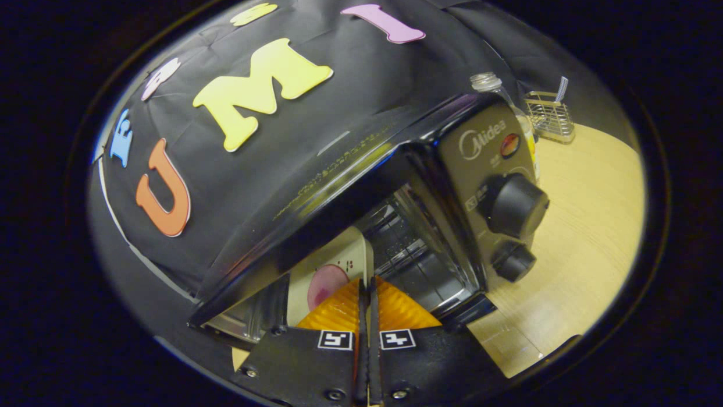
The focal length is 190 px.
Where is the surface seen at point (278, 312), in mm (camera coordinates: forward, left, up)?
(200, 117, -171)

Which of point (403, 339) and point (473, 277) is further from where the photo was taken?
point (473, 277)

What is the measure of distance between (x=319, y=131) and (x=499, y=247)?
1.411ft

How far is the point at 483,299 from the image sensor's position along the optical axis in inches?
5.52

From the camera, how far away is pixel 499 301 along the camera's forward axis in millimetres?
125

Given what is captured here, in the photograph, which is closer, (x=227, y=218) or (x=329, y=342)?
(x=329, y=342)

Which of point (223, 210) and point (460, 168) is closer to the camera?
point (460, 168)

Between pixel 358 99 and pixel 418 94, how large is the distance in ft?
0.57

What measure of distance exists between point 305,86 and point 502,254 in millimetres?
506

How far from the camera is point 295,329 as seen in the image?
0.197 feet

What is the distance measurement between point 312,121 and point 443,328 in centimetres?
46.5

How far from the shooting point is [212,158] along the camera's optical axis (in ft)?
1.14

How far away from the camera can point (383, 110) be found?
1.390ft

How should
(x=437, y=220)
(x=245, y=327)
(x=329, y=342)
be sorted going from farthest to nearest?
(x=245, y=327) → (x=437, y=220) → (x=329, y=342)

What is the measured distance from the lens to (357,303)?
97mm

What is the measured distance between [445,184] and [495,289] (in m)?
0.17

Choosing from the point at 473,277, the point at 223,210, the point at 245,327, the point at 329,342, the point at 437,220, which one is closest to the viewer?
the point at 329,342

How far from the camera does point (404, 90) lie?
407 mm

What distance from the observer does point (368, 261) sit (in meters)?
0.15

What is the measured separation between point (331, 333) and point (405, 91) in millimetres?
549

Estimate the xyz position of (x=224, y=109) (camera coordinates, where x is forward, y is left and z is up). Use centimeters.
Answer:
(32.1, 35.4, 27.8)

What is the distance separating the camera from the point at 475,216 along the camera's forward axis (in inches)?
2.89

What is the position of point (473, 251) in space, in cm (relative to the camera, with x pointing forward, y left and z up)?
(8.9, -6.3, -3.0)
